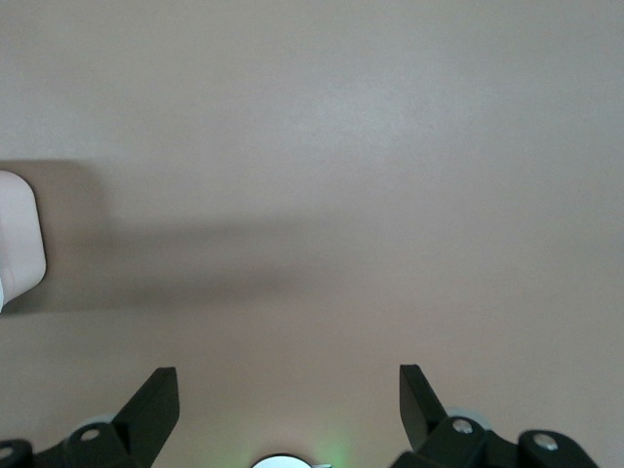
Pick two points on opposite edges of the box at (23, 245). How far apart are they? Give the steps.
Real size: about 17.3 cm
Opposite edges: (23, 179), (23, 292)
Size in pixels = 292 - 179 = 113 px
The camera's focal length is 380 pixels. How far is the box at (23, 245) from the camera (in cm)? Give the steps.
Distance from the camera = focal length * real size / size in pixels = 380 * 17.3 / 113 = 58.2 cm
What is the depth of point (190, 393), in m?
0.681
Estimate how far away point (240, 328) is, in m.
0.657
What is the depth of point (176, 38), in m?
0.566
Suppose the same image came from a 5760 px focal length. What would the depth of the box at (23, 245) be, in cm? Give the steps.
Distance from the camera = focal length * real size / size in pixels = 5760 * 17.3 / 113 = 881.8 cm
